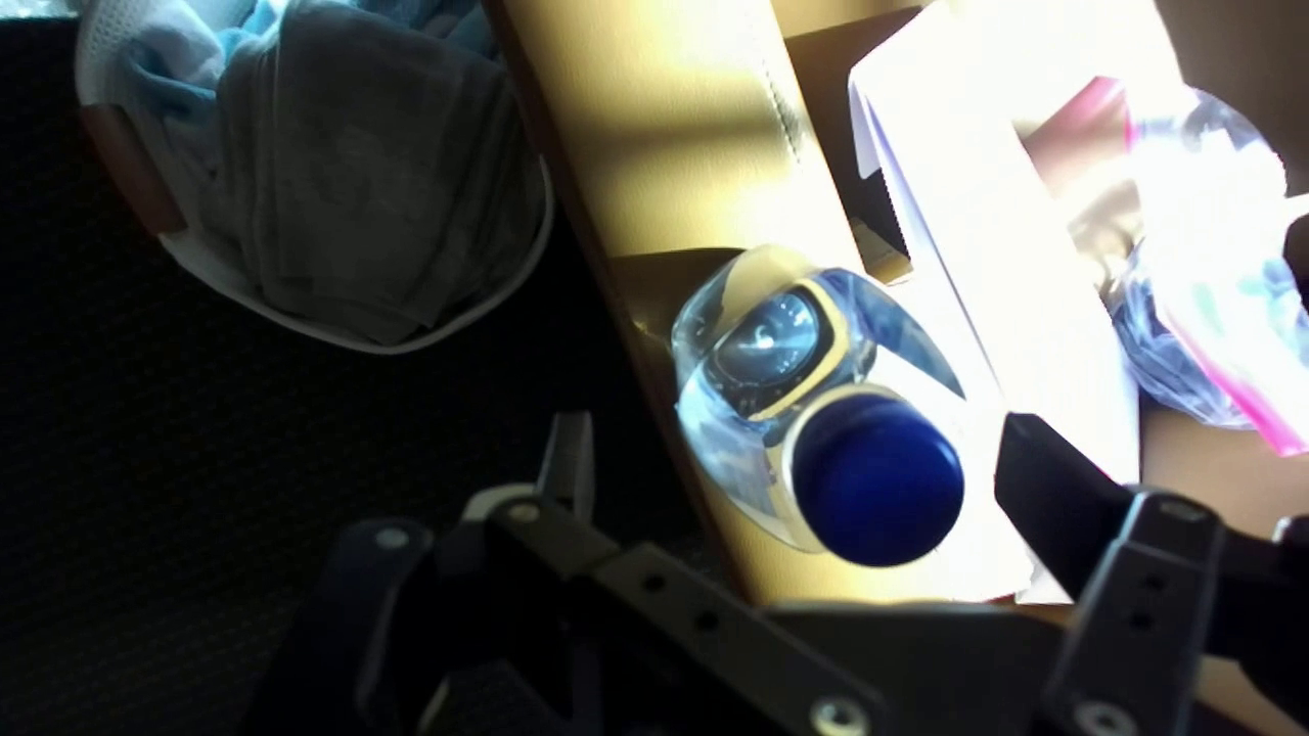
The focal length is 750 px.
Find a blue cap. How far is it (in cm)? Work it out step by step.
Location: (874, 461)
Edge pixels: (817, 536), (931, 423)
Size in the image = sqrt((931 - 817)^2 + (536 - 423)^2) = 161 px
Physical size: about 2.8 cm
Depth = focal length * physical size / size in the image = 750 * 2.8 / 161 = 13.0 cm
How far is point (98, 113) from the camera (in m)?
0.62
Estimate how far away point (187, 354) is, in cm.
81.3
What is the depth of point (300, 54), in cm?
61.6
